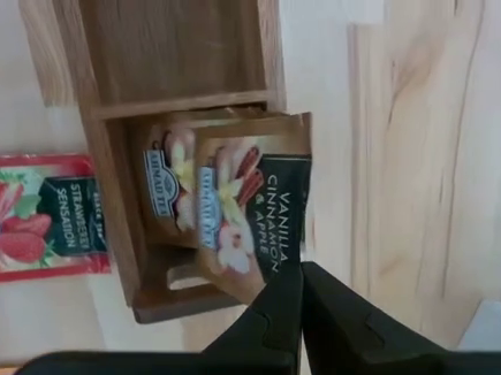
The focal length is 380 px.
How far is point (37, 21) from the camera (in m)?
0.164
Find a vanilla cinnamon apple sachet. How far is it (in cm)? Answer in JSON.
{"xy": [253, 153], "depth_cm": 12.7}
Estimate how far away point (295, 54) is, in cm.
19.5
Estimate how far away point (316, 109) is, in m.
0.206
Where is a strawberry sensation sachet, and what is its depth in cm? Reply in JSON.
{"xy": [15, 203], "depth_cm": 17.9}
